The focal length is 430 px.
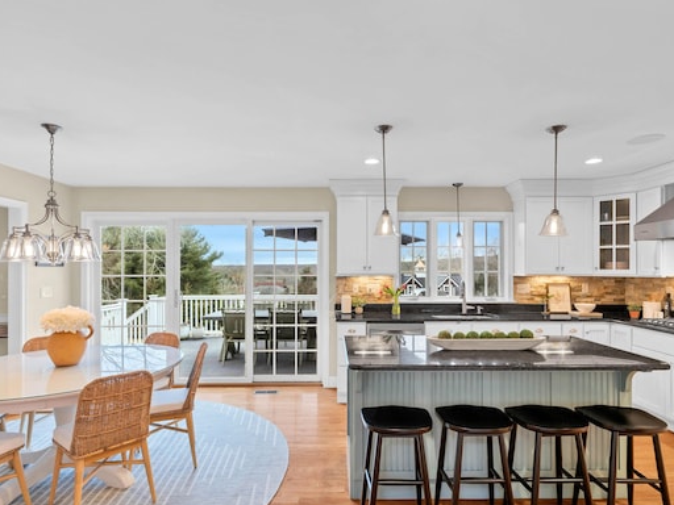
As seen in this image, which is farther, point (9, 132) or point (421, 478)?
point (9, 132)

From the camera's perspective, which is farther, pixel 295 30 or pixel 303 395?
pixel 303 395

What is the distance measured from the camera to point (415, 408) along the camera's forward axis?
247 cm

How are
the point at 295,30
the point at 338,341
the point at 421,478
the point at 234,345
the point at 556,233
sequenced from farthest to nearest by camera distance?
the point at 234,345 → the point at 338,341 → the point at 556,233 → the point at 421,478 → the point at 295,30

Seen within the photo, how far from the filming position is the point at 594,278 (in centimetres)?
504

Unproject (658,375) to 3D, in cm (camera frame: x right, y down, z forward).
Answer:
(279, 107, 371)

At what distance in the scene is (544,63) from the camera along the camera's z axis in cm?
213

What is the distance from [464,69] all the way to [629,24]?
69cm

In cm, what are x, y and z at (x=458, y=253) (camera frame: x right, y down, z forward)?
(147, 1, 523)

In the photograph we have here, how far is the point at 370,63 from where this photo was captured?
7.00ft

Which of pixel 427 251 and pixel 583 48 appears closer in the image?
pixel 583 48

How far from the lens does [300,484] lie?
2.79m

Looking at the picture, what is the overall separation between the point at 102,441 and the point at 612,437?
8.86 feet

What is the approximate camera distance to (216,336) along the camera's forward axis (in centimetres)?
555

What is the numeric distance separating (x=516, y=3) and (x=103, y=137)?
291 cm

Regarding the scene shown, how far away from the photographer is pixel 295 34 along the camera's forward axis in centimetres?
188

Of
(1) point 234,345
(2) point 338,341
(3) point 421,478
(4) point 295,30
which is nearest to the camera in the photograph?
(4) point 295,30

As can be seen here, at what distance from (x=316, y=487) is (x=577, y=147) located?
3252 millimetres

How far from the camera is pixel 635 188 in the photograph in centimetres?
447

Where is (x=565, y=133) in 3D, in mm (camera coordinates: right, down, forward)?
(1671, -869, 3187)

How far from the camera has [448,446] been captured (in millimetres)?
2629

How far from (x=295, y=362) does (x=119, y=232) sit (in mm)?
2637

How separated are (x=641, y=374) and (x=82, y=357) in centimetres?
474
